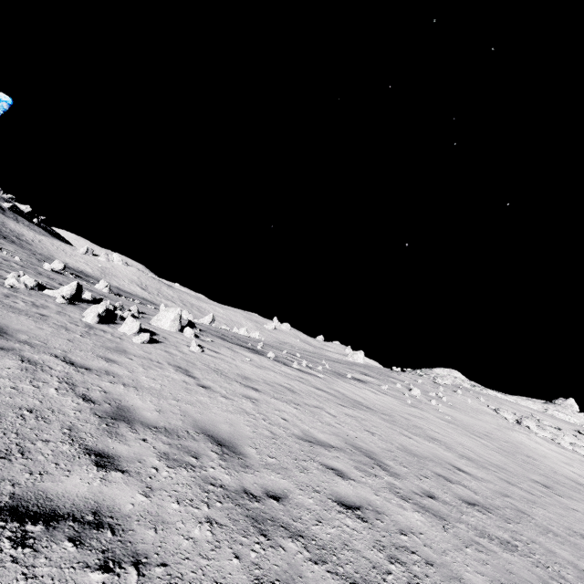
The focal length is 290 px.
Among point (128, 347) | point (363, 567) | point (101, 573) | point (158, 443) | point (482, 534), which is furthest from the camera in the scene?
point (128, 347)

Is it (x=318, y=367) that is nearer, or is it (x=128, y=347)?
(x=128, y=347)

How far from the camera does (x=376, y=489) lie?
564cm

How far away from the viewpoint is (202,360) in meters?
10.4

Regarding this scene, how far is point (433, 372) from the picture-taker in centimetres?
3838

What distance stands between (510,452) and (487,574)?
14.1 metres

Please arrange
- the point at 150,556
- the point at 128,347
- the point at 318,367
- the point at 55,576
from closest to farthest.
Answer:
1. the point at 55,576
2. the point at 150,556
3. the point at 128,347
4. the point at 318,367

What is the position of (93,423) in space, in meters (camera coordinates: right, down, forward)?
(-2.91, 1.93, 4.28)

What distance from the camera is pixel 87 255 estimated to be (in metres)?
74.9

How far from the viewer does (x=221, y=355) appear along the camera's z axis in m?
12.5

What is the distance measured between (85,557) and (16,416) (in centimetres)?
243

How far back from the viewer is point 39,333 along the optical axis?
7.24m

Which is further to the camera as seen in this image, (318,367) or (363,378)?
(363,378)

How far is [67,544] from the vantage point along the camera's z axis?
243cm

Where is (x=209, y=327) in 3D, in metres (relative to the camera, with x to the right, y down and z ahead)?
(-6.57, 2.79, 23.22)

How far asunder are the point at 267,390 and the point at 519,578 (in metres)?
6.87

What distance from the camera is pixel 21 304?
943 cm

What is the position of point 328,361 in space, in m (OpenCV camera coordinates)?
(2.86, 5.55, 23.20)

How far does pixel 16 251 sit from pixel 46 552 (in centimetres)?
4470

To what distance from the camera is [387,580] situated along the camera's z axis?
11.2 feet

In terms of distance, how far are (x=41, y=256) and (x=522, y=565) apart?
194 ft

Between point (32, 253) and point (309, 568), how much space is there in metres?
57.3
